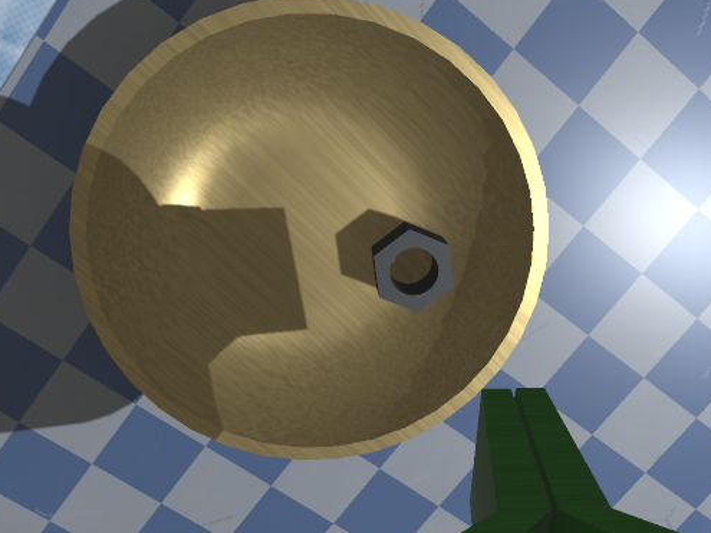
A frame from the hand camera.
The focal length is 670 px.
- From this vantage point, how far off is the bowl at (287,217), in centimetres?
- Estimated at 14.9 cm.
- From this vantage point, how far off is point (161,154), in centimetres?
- Estimated at 13.8 cm.
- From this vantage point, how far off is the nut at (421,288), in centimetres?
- Estimated at 14.7 cm.
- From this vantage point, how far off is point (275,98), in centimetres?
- Estimated at 14.0 cm.
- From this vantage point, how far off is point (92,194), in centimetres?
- Estimated at 12.8 cm.
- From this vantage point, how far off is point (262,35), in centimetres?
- Estimated at 12.6 cm.
